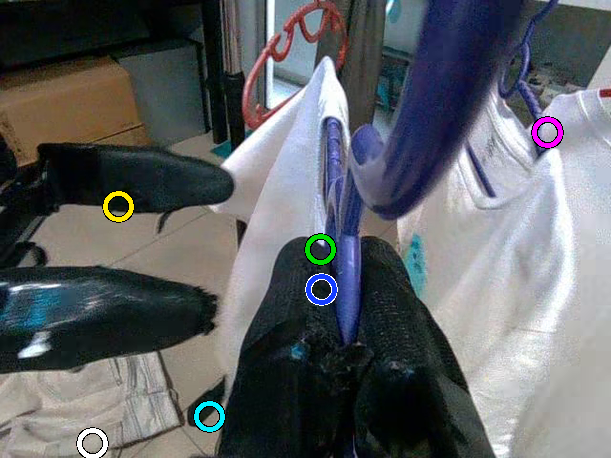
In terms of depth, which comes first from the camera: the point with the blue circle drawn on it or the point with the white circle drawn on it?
The point with the blue circle drawn on it.
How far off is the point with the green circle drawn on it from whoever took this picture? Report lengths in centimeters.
8.3 centimeters.
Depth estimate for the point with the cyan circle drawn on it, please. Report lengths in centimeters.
88.2 centimeters.
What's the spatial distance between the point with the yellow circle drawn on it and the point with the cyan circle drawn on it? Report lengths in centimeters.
85.2 centimeters.
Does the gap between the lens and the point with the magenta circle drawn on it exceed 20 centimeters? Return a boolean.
True
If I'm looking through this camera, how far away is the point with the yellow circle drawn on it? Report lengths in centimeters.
16.8 centimeters.
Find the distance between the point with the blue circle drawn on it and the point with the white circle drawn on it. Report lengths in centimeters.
97.2 centimeters.
